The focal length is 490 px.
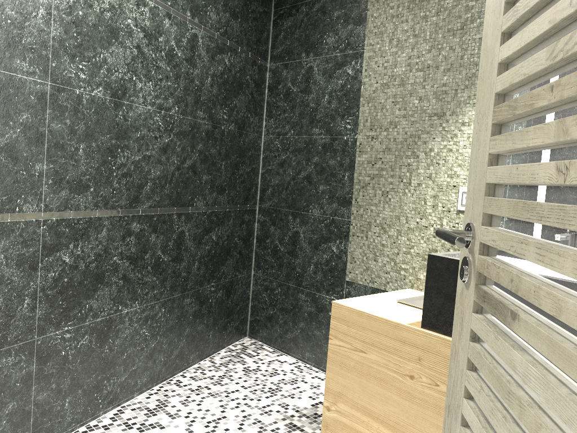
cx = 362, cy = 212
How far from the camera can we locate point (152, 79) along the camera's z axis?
2663mm

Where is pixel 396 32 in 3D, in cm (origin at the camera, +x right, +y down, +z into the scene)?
(21, -110, 303)

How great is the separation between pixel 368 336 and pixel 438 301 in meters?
0.42

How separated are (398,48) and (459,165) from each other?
86 centimetres

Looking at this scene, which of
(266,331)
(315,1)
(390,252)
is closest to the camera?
(390,252)

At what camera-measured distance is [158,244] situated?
9.34 ft

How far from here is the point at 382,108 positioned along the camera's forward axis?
3.09 metres

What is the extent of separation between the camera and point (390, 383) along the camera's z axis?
220 centimetres

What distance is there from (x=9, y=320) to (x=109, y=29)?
1373 mm

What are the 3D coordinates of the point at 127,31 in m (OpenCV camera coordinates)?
(-1.17, -0.90, 2.45)

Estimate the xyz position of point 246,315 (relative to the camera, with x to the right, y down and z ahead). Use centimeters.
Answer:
(-93, 83, 397)

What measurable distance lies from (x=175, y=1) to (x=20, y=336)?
6.20 ft

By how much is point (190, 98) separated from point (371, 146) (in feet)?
3.76

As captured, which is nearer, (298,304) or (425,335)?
(425,335)

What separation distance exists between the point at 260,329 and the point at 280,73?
2011mm

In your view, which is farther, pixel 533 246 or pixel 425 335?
pixel 425 335

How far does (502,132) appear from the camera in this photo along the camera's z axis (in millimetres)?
1074

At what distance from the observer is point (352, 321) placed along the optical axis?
2.36 meters

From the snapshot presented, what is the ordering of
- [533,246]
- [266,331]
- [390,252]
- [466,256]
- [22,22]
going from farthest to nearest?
[266,331] > [390,252] > [22,22] > [466,256] > [533,246]

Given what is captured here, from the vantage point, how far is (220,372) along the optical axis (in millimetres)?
3254

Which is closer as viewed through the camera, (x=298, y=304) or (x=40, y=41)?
(x=40, y=41)

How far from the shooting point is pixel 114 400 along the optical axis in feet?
8.63

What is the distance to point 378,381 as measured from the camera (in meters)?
2.24
